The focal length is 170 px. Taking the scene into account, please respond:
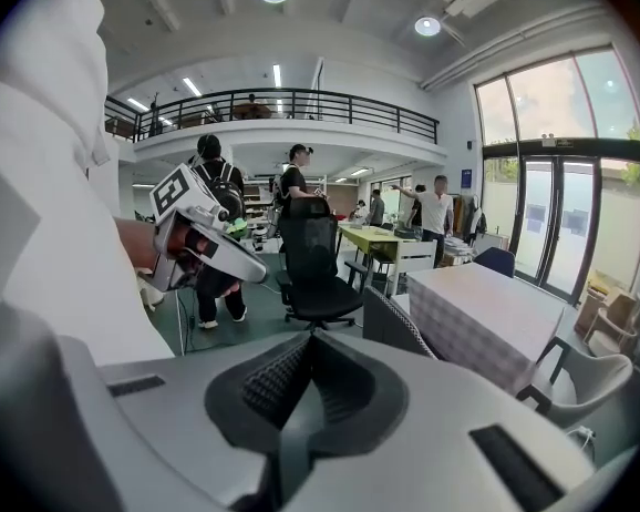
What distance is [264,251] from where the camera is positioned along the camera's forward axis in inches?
163.10

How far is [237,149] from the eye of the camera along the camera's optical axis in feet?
10.19

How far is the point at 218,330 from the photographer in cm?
139.4

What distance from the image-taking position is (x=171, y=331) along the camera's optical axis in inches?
50.24

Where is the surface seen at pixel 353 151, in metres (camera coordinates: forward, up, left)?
(3.710, 2.588, -0.846)

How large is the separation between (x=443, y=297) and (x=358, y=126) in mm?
3681

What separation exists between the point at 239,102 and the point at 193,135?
1.31 metres

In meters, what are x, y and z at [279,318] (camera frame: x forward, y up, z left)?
(1.627, -0.638, 0.409)

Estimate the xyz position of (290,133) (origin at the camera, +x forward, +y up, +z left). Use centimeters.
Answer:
(280.5, 238.7, 56.5)

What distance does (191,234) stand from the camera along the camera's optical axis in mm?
171

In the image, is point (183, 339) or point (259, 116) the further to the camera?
point (259, 116)

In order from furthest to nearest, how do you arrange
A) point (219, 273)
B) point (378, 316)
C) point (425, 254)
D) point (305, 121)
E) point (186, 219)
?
point (305, 121)
point (425, 254)
point (378, 316)
point (219, 273)
point (186, 219)

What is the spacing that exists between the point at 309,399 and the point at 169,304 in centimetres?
205.6

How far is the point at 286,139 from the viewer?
2827mm

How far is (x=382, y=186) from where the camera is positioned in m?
5.41

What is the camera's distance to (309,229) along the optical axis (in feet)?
4.46

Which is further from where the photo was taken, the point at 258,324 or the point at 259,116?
the point at 259,116

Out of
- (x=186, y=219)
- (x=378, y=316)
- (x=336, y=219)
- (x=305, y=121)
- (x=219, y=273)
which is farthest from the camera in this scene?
(x=305, y=121)

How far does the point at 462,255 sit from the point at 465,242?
0.71 meters

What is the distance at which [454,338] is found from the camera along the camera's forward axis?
0.53 metres

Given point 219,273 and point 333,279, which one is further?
point 333,279

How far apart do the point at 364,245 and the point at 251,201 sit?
2.70 metres

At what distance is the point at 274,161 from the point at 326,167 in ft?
5.22
